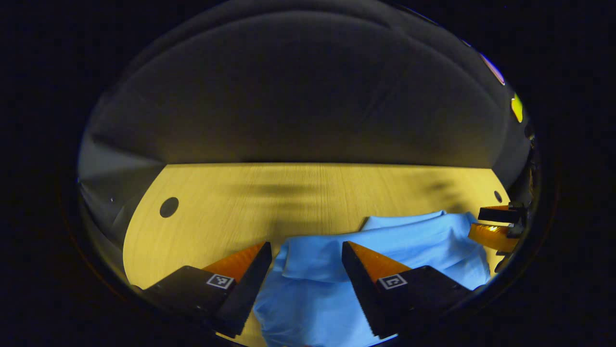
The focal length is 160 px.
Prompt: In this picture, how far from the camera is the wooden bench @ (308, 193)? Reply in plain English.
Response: Looks like 255 millimeters.

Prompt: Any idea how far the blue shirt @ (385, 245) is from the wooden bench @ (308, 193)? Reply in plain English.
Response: ~152 millimeters

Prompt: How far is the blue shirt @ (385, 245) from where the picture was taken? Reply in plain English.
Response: Approximately 168 millimeters.

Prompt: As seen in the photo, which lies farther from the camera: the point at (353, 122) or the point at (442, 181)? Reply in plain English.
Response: The point at (442, 181) is the farther one.

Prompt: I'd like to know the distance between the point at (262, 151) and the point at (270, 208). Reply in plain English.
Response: It comes to 111 millimeters.

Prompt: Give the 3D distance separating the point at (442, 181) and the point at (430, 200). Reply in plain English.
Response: Looks like 100 millimeters.

